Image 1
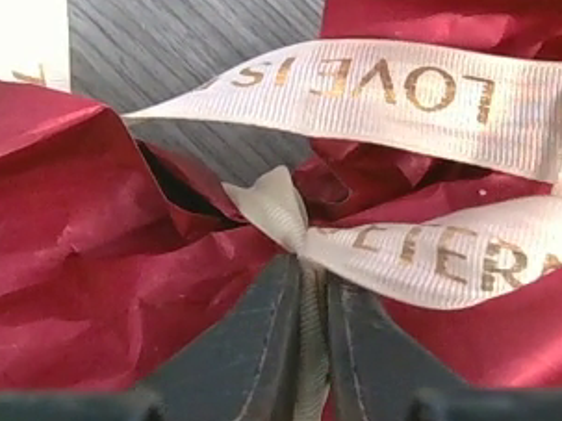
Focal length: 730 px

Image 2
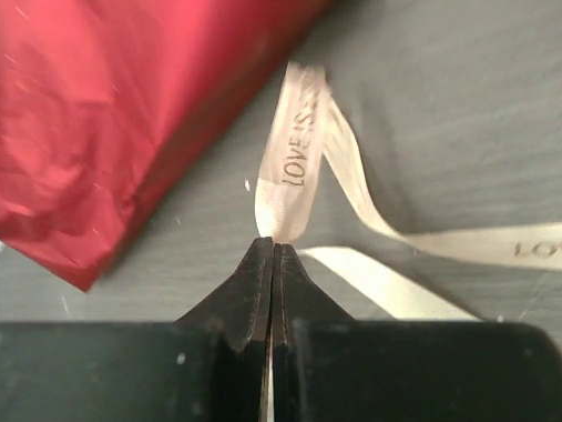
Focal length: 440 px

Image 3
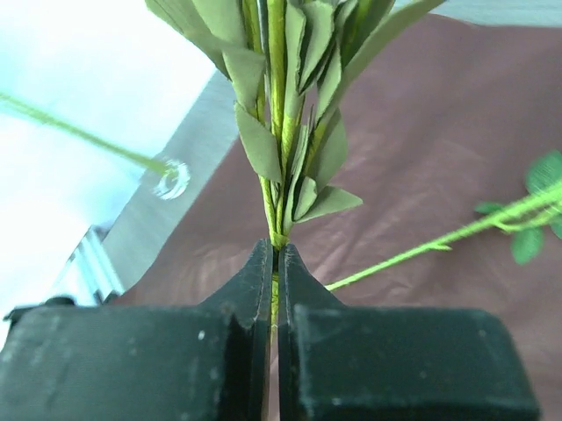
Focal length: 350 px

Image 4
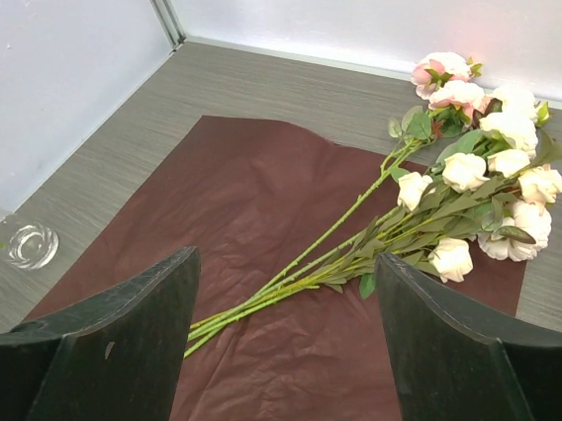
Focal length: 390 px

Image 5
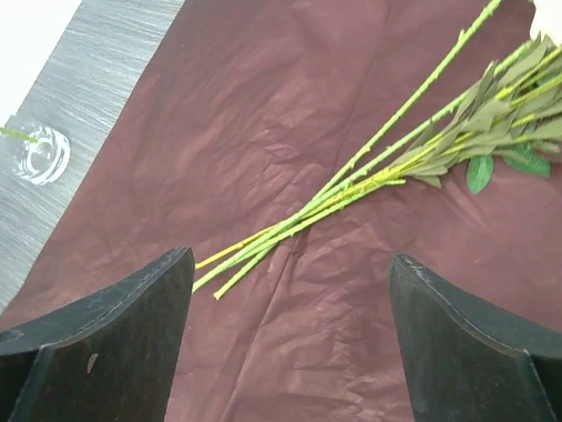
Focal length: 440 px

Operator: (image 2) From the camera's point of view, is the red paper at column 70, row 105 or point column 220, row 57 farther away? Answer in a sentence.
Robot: The more distant is the red paper at column 70, row 105.
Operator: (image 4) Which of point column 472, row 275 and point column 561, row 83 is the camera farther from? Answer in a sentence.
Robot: Point column 561, row 83 is the more distant one.
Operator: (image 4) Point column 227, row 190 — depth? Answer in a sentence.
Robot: It's roughly 57 cm from the lens.
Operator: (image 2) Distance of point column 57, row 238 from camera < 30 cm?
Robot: Nope
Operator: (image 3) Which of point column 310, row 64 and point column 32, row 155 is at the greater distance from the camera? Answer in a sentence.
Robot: Point column 32, row 155 is further away.
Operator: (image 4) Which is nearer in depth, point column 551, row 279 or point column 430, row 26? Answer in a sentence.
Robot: I'd say point column 551, row 279.
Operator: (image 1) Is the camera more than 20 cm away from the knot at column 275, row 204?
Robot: Nope
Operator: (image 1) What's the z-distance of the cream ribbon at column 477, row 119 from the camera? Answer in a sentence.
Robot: Its depth is about 13 cm.
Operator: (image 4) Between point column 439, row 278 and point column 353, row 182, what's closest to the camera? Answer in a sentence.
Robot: Point column 439, row 278 is closer.
